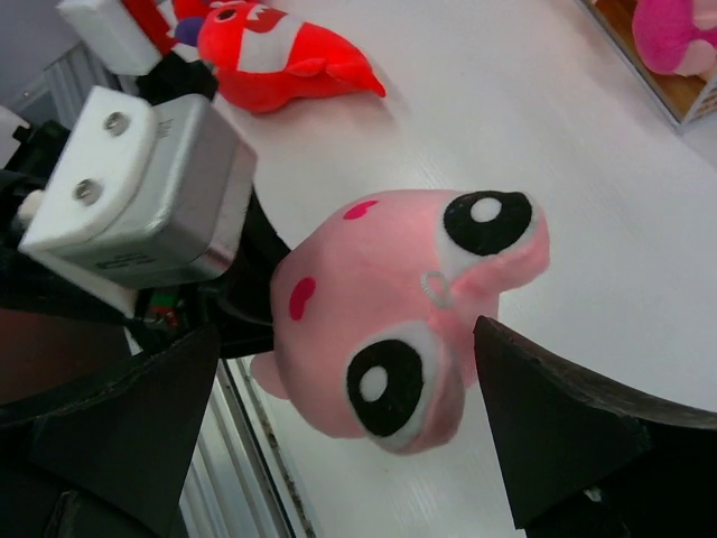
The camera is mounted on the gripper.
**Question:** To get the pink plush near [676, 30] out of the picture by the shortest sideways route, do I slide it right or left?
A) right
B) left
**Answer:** A

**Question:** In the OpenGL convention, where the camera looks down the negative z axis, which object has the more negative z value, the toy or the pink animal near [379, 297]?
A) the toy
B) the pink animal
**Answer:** A

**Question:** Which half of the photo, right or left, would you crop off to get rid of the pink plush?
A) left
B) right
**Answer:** B

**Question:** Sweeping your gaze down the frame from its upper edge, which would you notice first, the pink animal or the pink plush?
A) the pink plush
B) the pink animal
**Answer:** A

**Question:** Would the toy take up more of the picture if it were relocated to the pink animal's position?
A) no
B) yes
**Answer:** B

